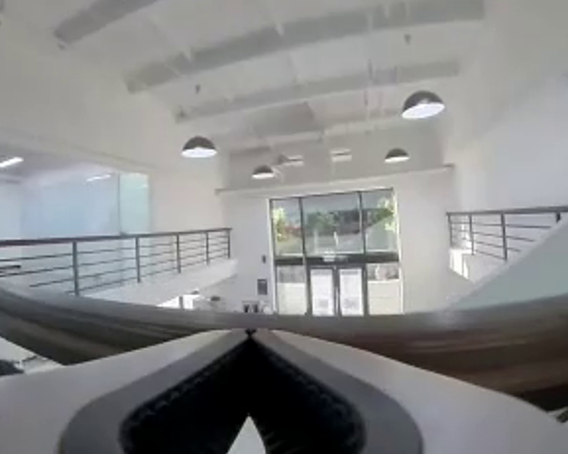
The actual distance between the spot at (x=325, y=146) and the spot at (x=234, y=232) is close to 2.77 m.
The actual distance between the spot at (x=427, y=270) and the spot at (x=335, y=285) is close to 2.03 m.
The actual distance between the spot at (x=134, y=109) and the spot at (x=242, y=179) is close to 2.97 m.
